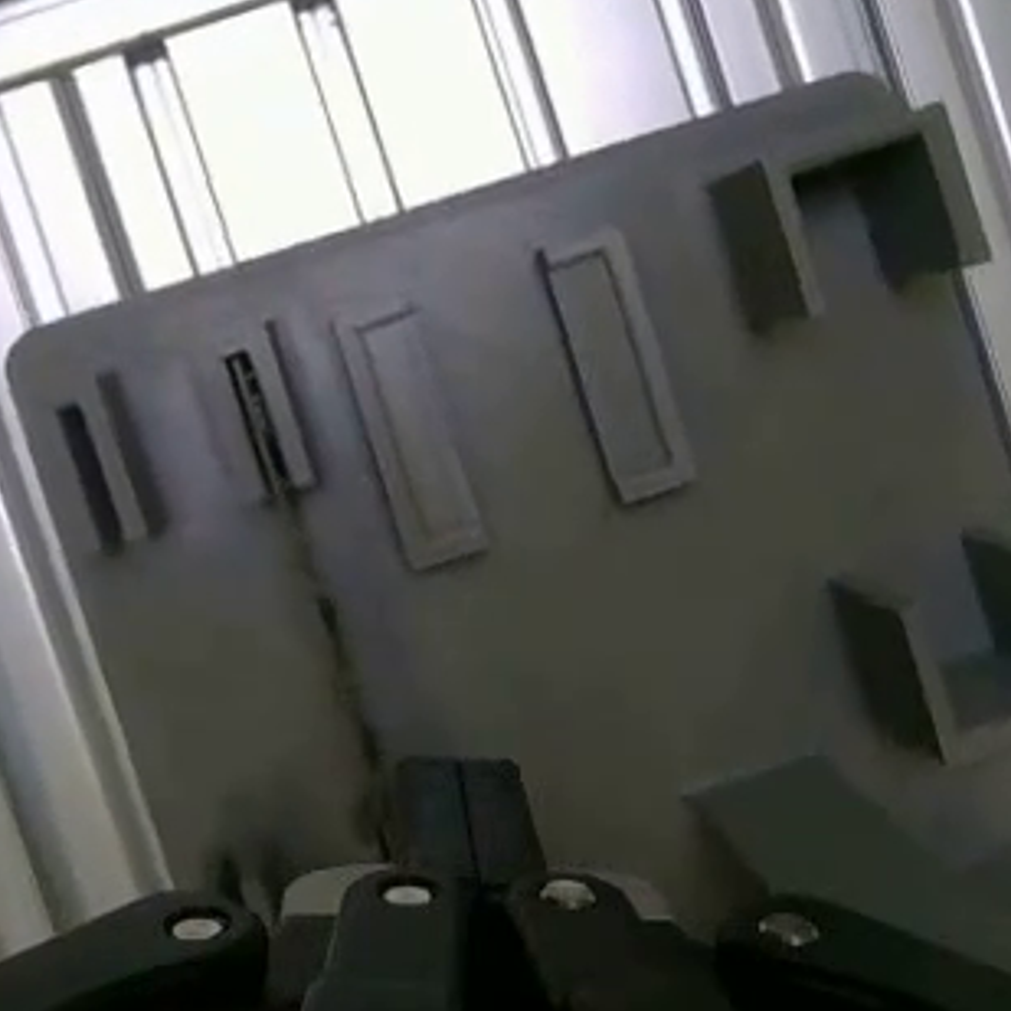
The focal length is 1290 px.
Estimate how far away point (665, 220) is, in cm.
28.6
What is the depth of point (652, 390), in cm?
27.6
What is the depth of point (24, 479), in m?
0.294
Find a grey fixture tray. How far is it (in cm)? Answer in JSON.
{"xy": [636, 420], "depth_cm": 27.9}
